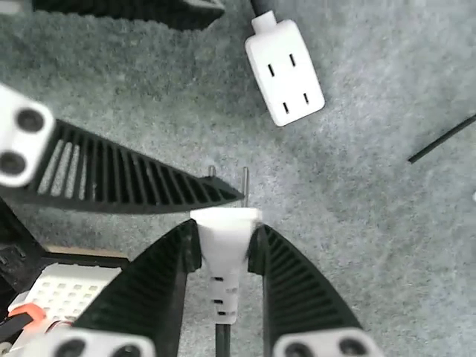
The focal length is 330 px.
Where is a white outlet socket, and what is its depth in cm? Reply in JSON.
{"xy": [286, 71], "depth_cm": 17.5}
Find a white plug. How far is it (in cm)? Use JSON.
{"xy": [222, 239], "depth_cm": 11.4}
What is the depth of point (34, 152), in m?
0.074
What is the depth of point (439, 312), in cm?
27.1
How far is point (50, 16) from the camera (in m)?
0.179
